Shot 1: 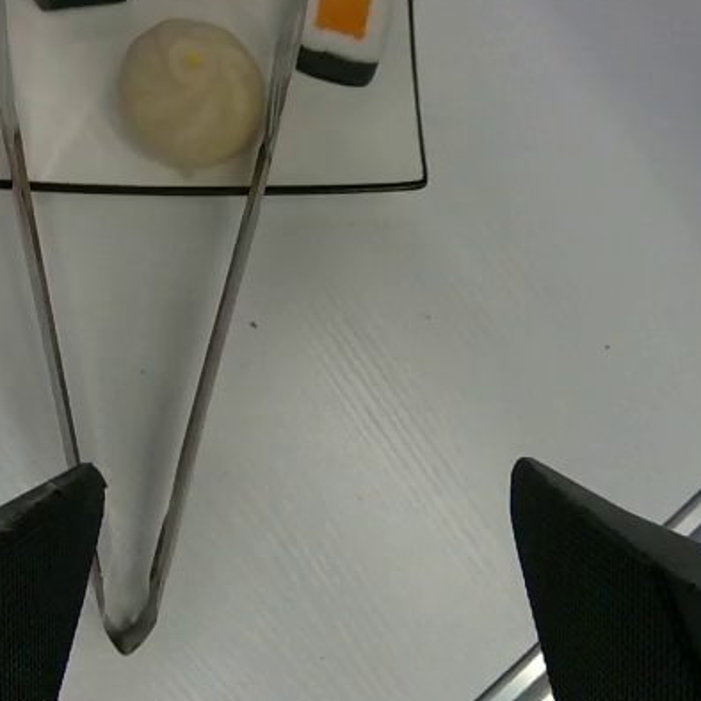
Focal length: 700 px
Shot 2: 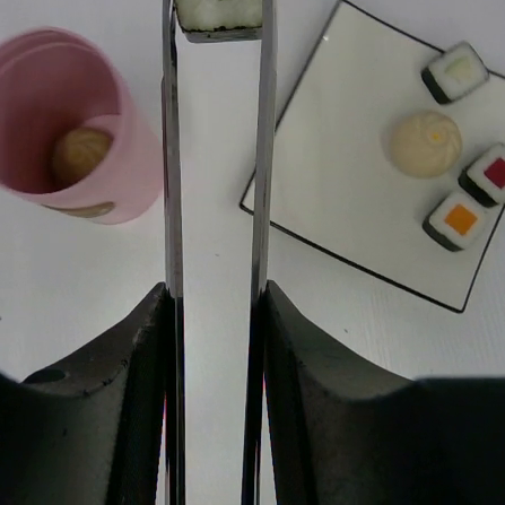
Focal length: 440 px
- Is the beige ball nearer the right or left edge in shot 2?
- right
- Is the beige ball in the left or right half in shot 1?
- left
